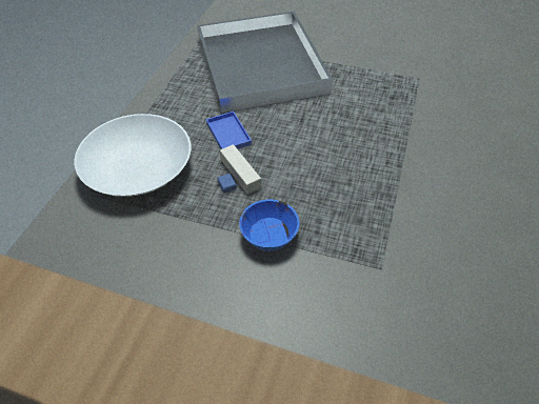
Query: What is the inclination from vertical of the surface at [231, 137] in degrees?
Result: 90
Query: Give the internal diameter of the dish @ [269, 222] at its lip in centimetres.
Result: 7.5
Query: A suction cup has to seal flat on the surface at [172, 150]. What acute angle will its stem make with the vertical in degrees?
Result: 31
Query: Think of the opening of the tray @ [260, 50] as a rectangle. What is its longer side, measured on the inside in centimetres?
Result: 22.2
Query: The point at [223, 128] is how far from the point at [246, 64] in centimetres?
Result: 17.6
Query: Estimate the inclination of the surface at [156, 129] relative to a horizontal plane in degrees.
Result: 42
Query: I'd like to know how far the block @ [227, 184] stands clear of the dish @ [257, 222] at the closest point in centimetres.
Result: 5.8
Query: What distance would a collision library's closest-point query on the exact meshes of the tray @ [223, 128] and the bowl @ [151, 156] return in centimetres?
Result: 5.1
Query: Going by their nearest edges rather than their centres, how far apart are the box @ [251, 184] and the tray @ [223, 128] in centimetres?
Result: 0.9
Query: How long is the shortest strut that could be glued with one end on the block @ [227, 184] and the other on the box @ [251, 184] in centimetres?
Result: 0.5
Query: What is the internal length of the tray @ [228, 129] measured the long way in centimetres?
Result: 7.5
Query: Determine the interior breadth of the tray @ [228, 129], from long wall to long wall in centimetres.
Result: 4.6
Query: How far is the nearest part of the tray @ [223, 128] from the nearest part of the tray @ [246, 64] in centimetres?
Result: 1.2
